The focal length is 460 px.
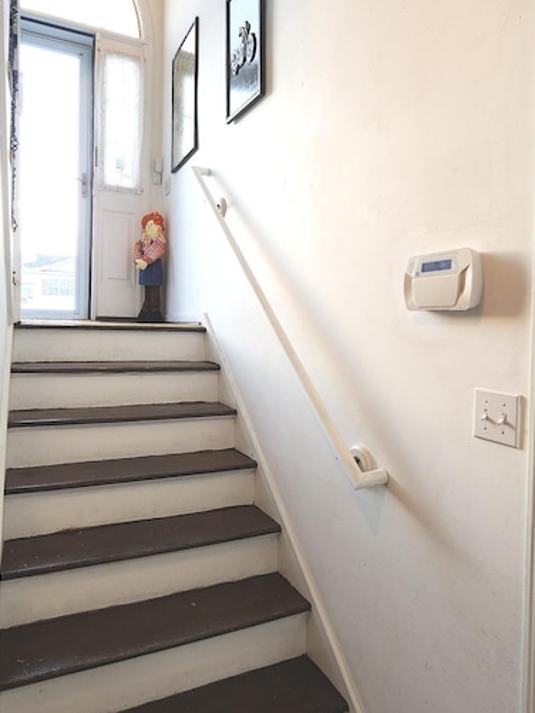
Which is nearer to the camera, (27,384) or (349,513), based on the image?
(349,513)

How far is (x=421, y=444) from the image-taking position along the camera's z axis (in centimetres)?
120

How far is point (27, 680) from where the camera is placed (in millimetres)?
1263

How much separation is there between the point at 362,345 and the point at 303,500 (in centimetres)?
66

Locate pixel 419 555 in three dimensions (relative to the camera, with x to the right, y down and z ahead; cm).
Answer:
(39, 51, 122)

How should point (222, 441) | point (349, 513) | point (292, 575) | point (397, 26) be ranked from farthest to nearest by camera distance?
point (222, 441)
point (292, 575)
point (349, 513)
point (397, 26)

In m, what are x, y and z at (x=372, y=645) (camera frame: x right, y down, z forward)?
(0.31, 0.85, 1.41)

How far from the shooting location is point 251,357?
6.85 ft

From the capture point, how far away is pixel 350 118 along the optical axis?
141cm

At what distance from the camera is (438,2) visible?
43.3 inches

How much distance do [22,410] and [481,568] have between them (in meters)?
1.78

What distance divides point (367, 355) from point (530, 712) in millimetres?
853

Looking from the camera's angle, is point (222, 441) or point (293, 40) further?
point (222, 441)

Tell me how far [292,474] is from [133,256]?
8.46 ft

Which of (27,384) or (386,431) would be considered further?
(27,384)

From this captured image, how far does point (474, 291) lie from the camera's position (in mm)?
1004

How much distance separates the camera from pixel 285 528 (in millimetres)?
1777

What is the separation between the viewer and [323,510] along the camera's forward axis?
5.23ft

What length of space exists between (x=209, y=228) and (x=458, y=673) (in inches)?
88.1

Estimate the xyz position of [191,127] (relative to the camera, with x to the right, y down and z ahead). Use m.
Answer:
(-0.49, -1.49, 2.92)

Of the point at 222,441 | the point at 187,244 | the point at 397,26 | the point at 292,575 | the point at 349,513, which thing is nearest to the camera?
the point at 397,26

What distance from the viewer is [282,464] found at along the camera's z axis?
1831mm

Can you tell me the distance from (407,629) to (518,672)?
0.33 m
